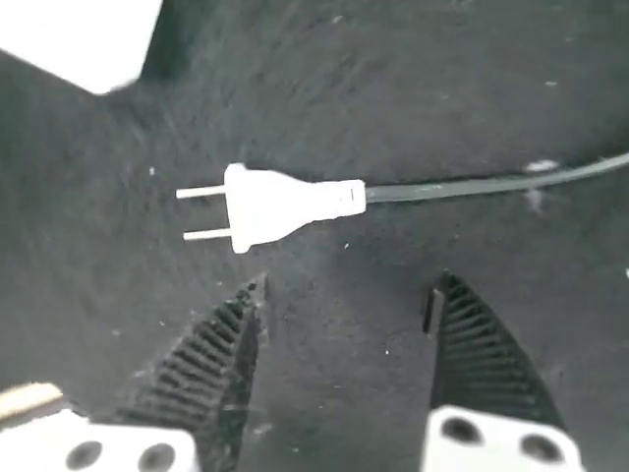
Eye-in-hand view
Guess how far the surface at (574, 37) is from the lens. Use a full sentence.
Looking through the camera, the surface at (574, 37) is about 11.5cm away.
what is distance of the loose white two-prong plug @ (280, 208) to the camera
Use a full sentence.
The image puts the loose white two-prong plug @ (280, 208) at a depth of 13.4cm.
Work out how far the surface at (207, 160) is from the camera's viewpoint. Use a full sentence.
As far as I can tell, the surface at (207, 160) is 13.2cm from the camera.
